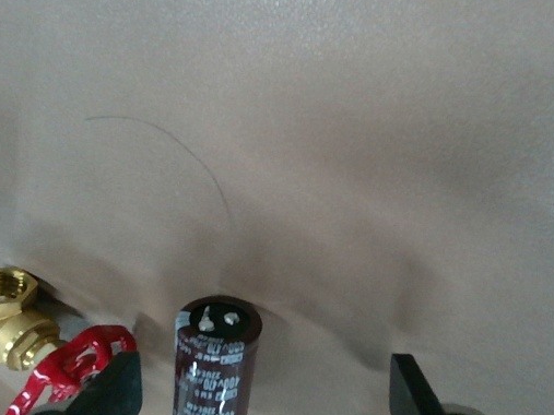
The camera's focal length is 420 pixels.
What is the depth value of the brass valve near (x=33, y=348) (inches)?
6.6

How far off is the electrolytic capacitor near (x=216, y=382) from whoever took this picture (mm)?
142

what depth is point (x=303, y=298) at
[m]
0.155

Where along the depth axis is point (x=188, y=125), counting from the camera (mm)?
145

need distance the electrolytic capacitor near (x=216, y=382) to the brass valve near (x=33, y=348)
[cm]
8.1

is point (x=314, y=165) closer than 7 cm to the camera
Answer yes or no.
No.

